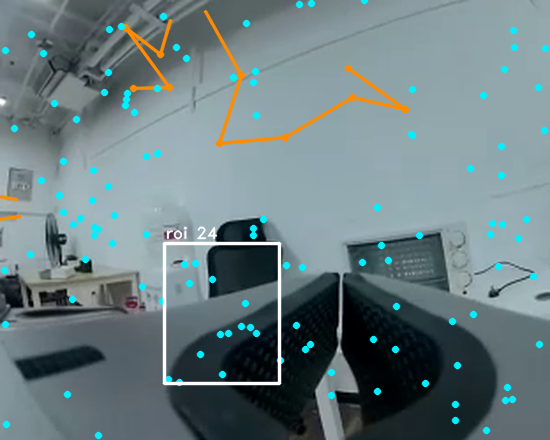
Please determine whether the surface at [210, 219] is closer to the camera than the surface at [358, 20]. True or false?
false
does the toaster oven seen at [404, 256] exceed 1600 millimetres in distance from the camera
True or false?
false
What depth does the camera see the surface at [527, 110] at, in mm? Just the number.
749
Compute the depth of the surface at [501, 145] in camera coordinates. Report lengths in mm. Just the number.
849
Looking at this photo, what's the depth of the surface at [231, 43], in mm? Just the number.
1808
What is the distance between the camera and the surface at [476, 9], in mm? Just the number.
792
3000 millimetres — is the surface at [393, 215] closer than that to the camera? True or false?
true
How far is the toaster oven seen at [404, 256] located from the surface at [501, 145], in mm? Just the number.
668
